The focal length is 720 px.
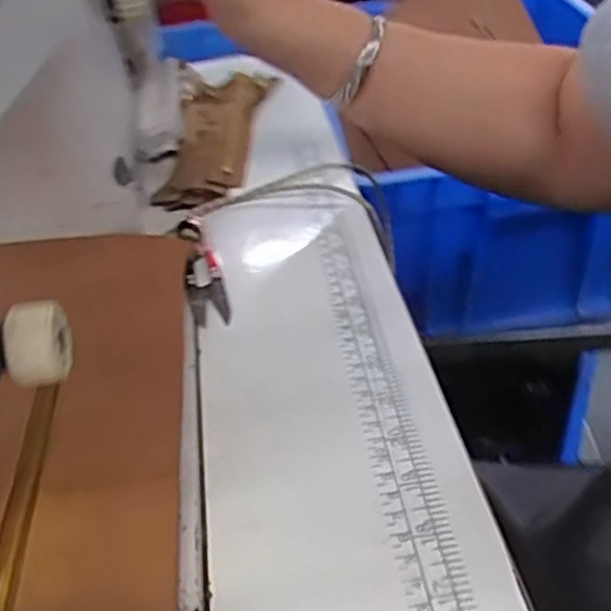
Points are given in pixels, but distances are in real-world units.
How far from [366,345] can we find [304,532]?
0.114 meters

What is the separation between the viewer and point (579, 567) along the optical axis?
44.0cm

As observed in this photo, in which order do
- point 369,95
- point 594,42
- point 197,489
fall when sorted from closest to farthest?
point 197,489 → point 594,42 → point 369,95

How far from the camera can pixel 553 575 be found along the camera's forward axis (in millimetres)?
438

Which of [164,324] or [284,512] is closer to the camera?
[284,512]

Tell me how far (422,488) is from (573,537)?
0.212 meters

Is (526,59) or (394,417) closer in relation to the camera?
(394,417)

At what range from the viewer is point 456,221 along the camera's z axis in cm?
67.6

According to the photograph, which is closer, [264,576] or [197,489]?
[264,576]

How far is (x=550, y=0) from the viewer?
39.62 inches

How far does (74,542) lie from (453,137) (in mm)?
332

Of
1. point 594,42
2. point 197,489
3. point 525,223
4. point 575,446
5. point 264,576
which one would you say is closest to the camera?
point 264,576

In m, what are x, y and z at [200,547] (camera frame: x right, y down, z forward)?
(-0.041, 0.095, 0.278)

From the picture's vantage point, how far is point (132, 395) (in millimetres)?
388

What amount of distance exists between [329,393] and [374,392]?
0.070 feet

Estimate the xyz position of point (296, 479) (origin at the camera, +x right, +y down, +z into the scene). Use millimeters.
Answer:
(-4, 73, 301)

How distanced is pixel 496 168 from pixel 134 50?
259mm

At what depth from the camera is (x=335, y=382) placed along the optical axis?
0.348 meters

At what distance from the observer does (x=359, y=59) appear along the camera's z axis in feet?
1.461

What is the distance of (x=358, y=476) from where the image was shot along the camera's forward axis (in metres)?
0.299

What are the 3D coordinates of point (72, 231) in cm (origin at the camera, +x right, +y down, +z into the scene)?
(-13.6, -4.3, 42.0)

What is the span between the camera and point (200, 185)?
505 millimetres

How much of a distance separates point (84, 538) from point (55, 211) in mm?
193
